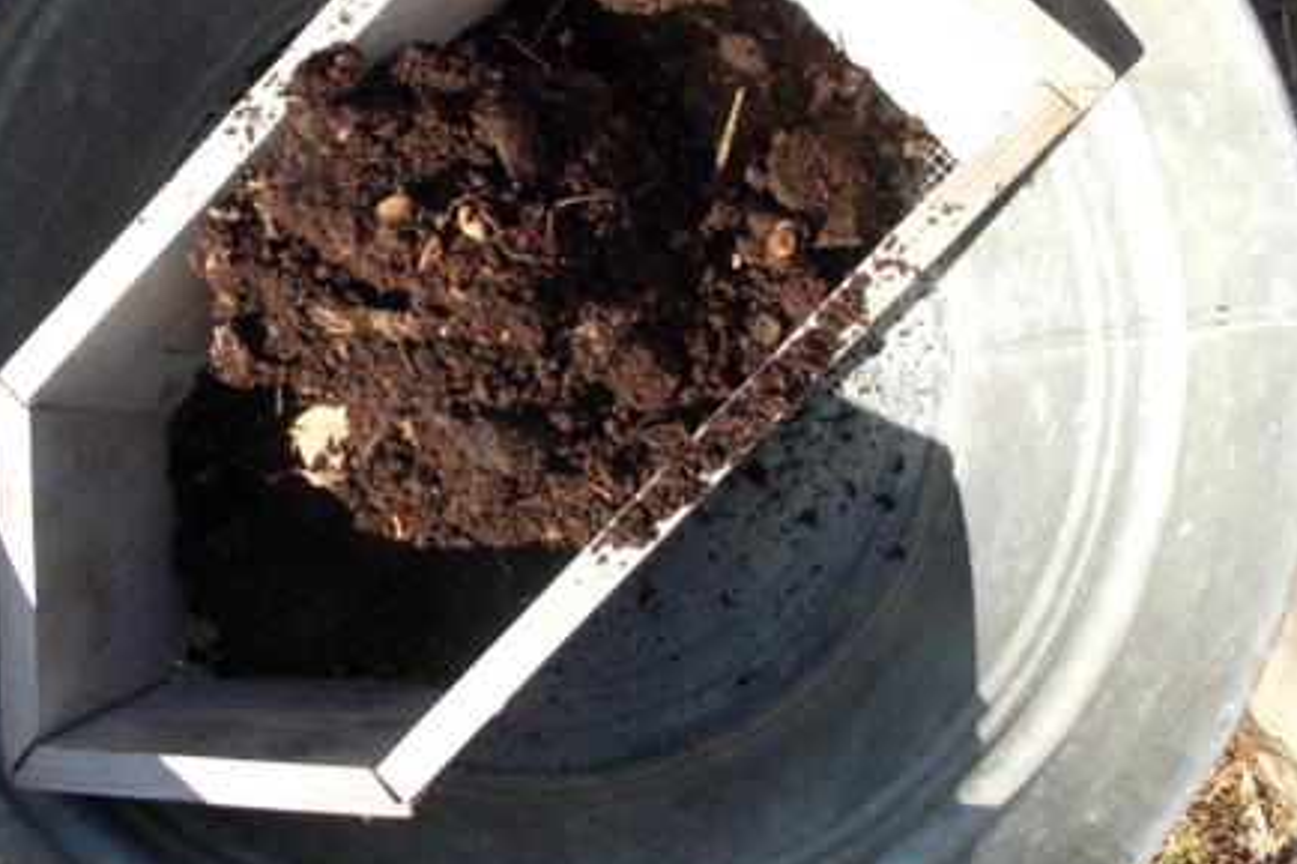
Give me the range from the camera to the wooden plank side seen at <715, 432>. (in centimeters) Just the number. 39.9
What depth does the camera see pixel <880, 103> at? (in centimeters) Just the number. 46.1
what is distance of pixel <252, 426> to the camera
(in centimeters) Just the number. 47.3
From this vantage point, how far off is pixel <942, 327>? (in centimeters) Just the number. 51.2
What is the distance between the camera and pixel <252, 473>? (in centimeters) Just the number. 47.3
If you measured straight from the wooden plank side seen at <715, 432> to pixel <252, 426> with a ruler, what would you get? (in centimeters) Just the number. 18.8
